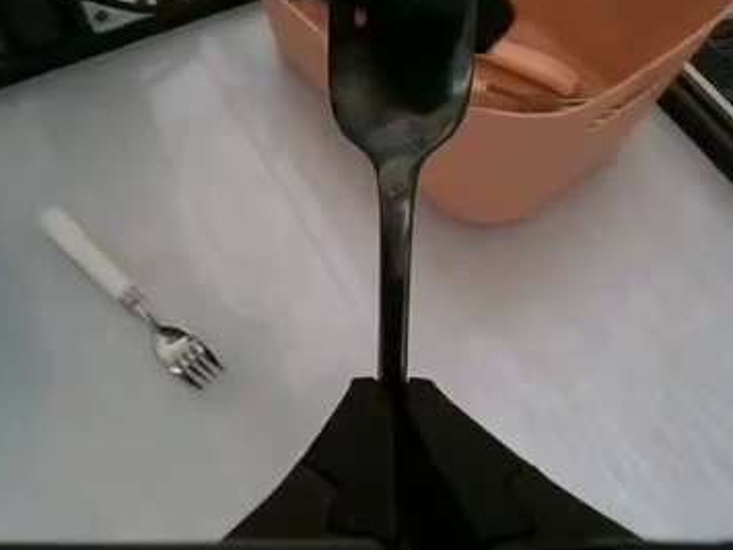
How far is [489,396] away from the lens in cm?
36.2

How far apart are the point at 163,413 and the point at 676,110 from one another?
1.254 feet

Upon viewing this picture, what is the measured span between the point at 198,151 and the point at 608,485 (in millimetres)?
319

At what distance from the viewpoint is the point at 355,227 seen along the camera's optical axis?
0.418m

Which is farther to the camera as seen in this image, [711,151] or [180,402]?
[711,151]

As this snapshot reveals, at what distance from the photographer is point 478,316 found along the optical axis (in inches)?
15.22

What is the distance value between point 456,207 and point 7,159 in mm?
302

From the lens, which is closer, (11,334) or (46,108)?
(11,334)

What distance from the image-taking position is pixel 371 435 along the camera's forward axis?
8.2cm

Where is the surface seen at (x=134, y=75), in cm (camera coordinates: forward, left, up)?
(48.1, 16.9, 14.5)

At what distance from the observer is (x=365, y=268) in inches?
15.92

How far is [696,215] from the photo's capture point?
421mm

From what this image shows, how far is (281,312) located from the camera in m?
0.388

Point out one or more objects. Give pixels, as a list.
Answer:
- all-metal silver fork (392,231)

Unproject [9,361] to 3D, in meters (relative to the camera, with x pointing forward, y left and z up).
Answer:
(0.371, 0.206, -0.050)

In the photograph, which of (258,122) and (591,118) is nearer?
(591,118)

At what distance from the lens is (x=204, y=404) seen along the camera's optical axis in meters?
0.360

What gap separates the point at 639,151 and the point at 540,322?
148 millimetres
